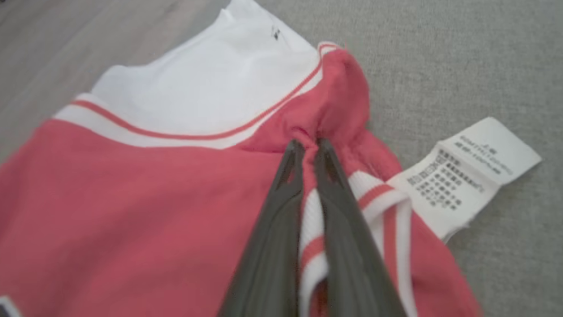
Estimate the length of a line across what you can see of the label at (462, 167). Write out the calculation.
Physical size ≈ 3.1 cm
Opposite edges: (439, 141), (491, 200)
Size in the image = √((491 − 439)² + (200 − 141)²) = 79 px
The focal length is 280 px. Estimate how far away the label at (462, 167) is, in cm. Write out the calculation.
Depth = focal length × physical size ÷ size in the image = 280 × 3.1 ÷ 79 = 11.0 cm
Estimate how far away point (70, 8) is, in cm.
102.6
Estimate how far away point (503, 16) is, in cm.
18.2
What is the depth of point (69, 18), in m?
0.984
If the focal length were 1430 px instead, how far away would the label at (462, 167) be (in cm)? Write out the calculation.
Depth = focal length × physical size ÷ size in the image = 1430 × 3.1 ÷ 79 = 56.1 cm
